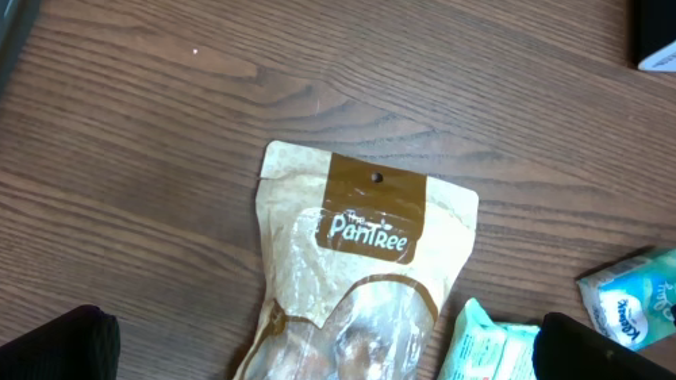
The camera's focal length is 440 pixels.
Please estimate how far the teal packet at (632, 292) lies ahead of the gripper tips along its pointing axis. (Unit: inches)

6.4 in along the approach axis.

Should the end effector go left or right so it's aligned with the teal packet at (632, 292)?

Hmm, right.

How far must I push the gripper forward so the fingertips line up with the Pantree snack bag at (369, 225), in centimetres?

Close to 17.0 cm.

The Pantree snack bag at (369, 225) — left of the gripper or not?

No

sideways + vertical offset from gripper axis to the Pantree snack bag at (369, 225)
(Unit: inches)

Go 1.2 in to the right and 3.2 in down.

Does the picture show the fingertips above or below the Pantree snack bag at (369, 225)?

In the picture, the fingertips are below the Pantree snack bag at (369, 225).

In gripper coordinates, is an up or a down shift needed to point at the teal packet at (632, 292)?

In the gripper's frame, pointing straight at the teal packet at (632, 292) requires the gripper to move down.

